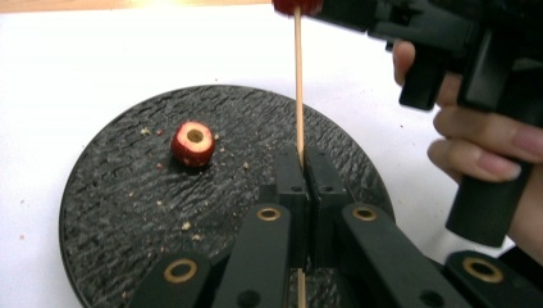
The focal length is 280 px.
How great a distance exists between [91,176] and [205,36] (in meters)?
0.235

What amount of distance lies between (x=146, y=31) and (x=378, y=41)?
347 millimetres

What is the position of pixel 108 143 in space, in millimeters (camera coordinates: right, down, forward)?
(-107, -7, 180)

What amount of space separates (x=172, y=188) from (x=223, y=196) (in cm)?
3.4

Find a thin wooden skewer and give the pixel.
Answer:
[297, 77]

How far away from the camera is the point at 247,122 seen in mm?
236

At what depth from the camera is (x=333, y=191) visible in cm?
6.8

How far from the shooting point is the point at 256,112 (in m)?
0.243

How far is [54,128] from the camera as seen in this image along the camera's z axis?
20.2 cm

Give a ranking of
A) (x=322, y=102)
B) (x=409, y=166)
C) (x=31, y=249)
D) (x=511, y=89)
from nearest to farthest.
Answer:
(x=511, y=89) → (x=31, y=249) → (x=409, y=166) → (x=322, y=102)

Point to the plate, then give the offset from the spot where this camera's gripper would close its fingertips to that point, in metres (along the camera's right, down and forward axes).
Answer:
(115, 212), offset (-0.098, 0.025, 0.043)

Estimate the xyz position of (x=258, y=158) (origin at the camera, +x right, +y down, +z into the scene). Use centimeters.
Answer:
(-1.1, 0.3, 21.7)

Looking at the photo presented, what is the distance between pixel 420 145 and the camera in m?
0.294

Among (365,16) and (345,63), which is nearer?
(365,16)

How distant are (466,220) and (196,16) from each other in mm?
373

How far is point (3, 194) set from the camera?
164mm

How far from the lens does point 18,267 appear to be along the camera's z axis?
14.3cm

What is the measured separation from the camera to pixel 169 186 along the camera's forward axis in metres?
0.181

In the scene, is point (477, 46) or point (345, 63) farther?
point (345, 63)
